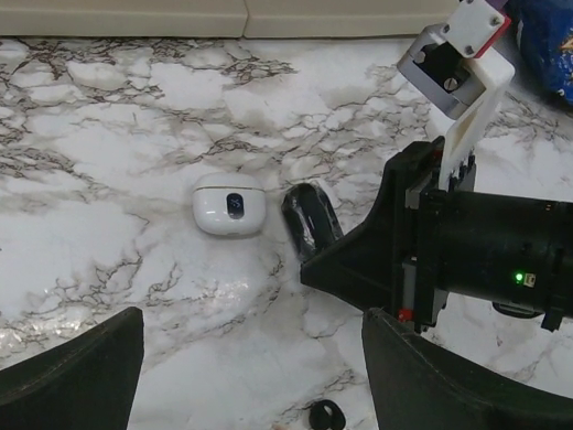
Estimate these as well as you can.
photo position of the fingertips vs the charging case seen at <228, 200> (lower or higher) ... Lower.
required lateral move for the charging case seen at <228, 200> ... Left.
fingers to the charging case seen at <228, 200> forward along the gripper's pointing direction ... 14.6 centimeters.
